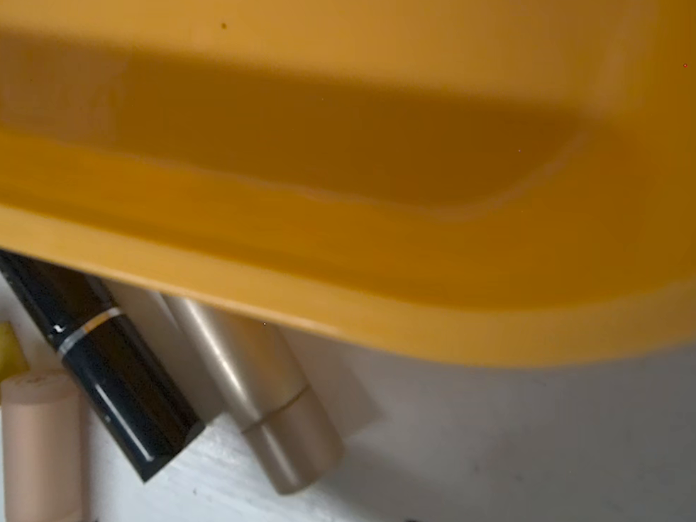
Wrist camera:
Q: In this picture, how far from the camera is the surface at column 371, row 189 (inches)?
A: Looks like 4.6 in.
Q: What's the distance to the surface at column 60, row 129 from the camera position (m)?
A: Estimated at 0.121 m.
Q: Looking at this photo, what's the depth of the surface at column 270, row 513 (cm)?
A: Estimated at 12.5 cm.
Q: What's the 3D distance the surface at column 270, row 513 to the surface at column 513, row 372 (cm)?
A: It comes to 7.0 cm.
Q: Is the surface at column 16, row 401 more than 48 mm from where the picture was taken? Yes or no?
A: Yes
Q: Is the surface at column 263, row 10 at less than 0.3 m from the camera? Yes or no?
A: Yes
